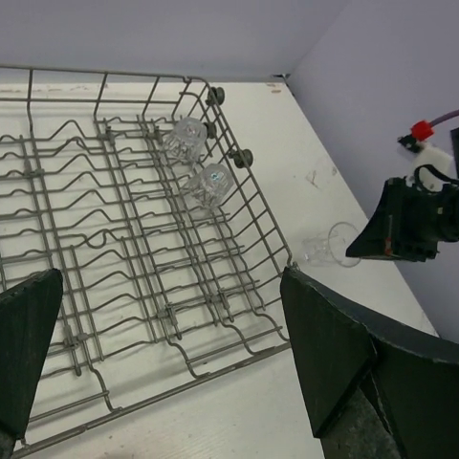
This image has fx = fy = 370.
In the left-right direction, the dish rack located at (17, 171) is displaced from the claw by 0.217 m to the left.
Looking down the gripper's axis, the fingertips are behind the dish rack located at (17, 171) by 0.310 m.
